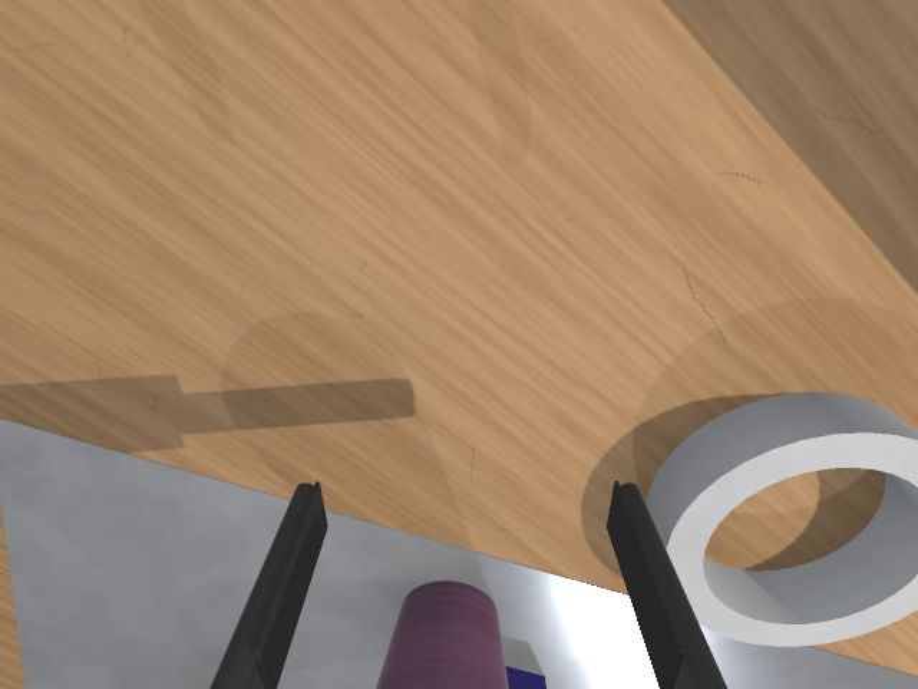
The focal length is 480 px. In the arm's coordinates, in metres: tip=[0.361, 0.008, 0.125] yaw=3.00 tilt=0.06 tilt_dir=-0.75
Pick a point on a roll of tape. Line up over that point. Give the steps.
Roll of tape: at (768, 455)
Where the gripper would land: (473, 388)
Error right in the picture ≈ 0.094 m
Error up in the picture ≈ -0.008 m
Picture right, in the arm's axes = (cos(yaw), sin(yaw)) = (cos(3.00), sin(3.00)) = (-0.990, 0.141)
Picture up, in the arm's axes = (-sin(yaw), cos(yaw)) = (-0.141, -0.990)
Move = error right × picture right + error up × picture up = 0.094 × (-0.990, 0.141) + (-0.008) × (-0.141, -0.990) = (-0.092, 0.021) m
New position = tip + move = (0.361, 0.008) + (-0.092, 0.021) = (0.269, 0.029) m
Distance to move = √((-0.092)² + 0.021²) = 0.094 m
Lined up before moving (within 0.02 m)? 0.094 ≥ 0.02, so no
